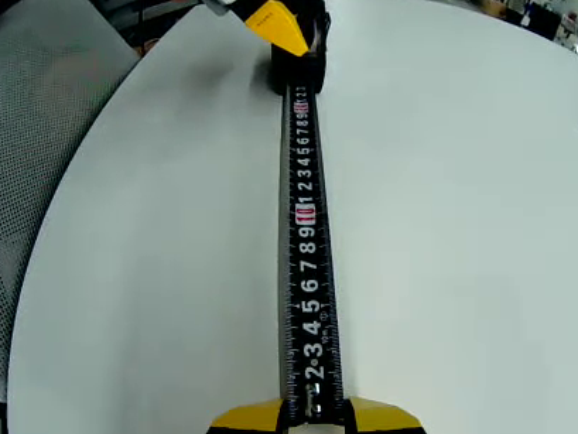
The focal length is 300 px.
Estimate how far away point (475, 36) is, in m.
0.331
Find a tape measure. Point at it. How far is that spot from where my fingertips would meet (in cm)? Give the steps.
Where the fingertips would meet: pixel (316, 396), depth ≈ 12.5 cm
Tape measure: pixel (311, 358), depth ≈ 11.7 cm
Forward = object depth - fingertip depth = 11.7 - 12.5 = -0.8 cm
Right of the fingertips ≈ -0.2 cm
Down from the fingertips ≈ -2.2 cm
Total distance = sqrt(forward^2 + right^2 + down^2) = sqrt((-0.8)^2 + (-0.2)^2 + (-2.2)^2) = 2.3 cm
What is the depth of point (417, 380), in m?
0.129
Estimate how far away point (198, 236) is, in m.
0.166
